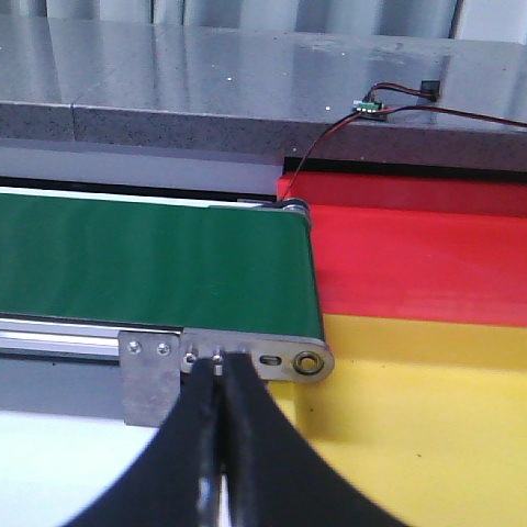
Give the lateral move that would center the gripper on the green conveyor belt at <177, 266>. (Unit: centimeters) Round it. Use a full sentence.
In the left-right direction, the green conveyor belt at <177, 266> is displaced from the claw by 3 cm left.
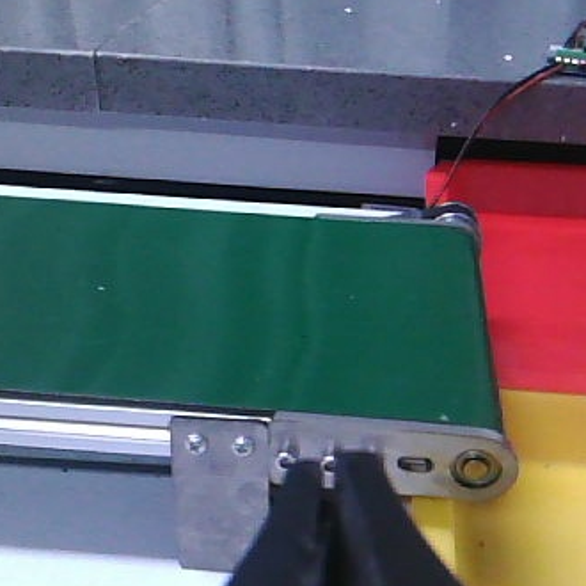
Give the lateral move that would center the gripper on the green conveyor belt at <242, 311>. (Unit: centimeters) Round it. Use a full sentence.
In the left-right direction, the green conveyor belt at <242, 311> is displaced from the claw by 4 cm left.
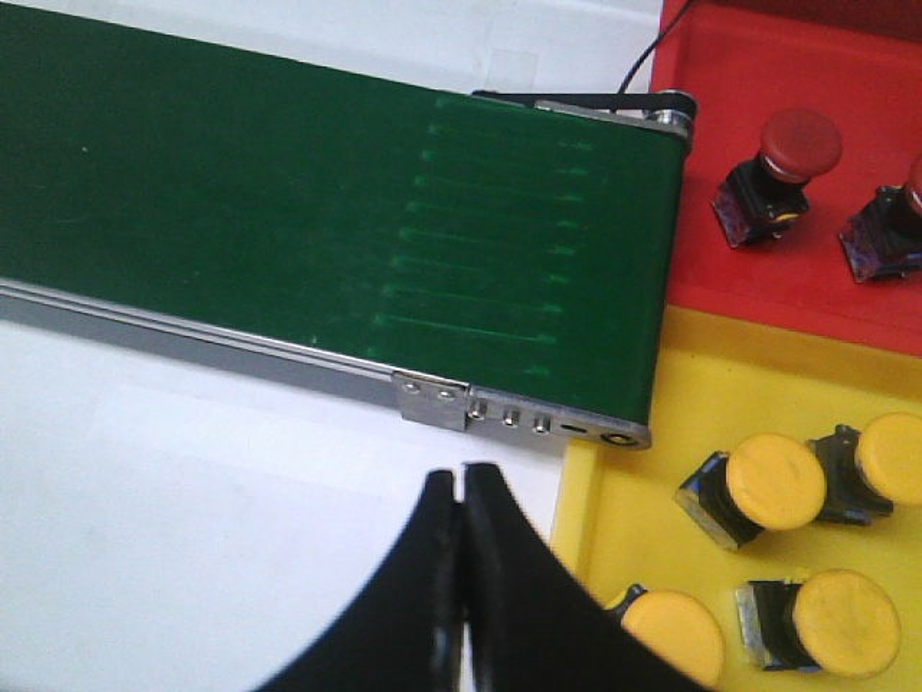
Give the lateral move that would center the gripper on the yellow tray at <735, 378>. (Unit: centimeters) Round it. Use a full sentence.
In the left-right direction, the yellow tray at <735, 378> is displaced from the claw by 14 cm right.
